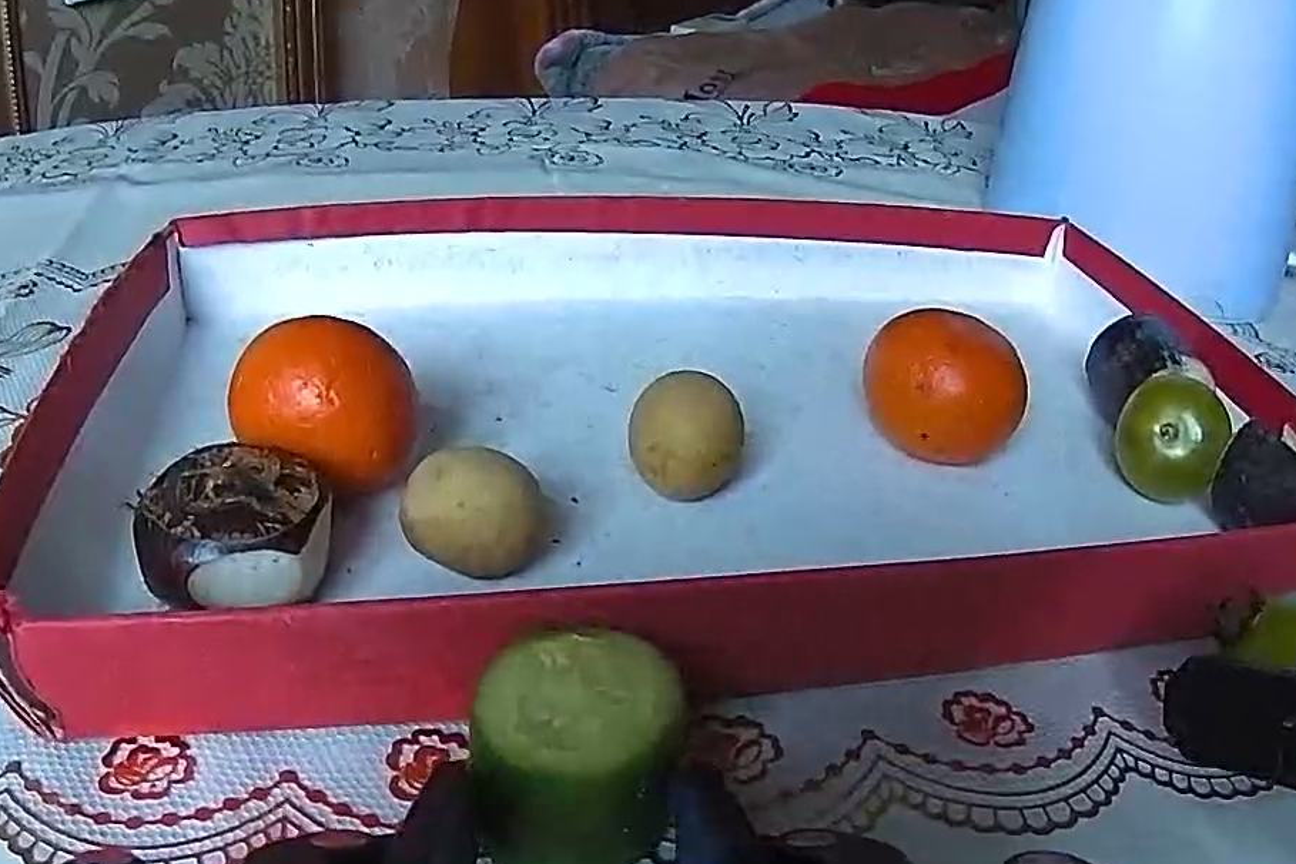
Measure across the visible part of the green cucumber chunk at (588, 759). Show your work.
Physical span ≈ 2.9 cm
Opposite edges: (471, 759), (677, 759)
Span in the image = 677 - 471 = 206 px
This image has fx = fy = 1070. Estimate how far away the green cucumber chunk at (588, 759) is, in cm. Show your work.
Depth = focal length * physical span / span in the image = 1070 * 2.9 / 206 = 15.1 cm
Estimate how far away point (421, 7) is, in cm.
113.7
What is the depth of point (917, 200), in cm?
47.5
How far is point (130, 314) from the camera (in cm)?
27.2
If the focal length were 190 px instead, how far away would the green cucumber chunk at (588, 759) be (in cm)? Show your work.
Depth = focal length * physical span / span in the image = 190 * 2.9 / 206 = 2.7 cm
